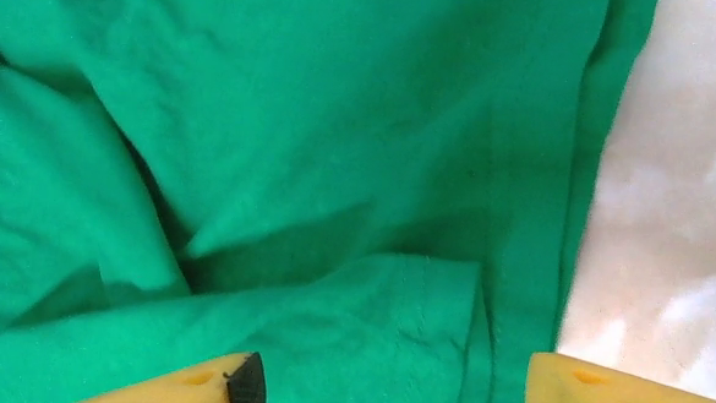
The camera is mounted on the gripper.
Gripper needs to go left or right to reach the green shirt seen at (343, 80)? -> Left.
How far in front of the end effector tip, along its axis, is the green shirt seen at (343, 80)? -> Approximately 9.3cm.
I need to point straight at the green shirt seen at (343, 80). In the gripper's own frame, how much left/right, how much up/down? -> Left: 1.6cm and up: 3.7cm.
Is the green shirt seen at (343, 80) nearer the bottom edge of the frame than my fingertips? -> No.
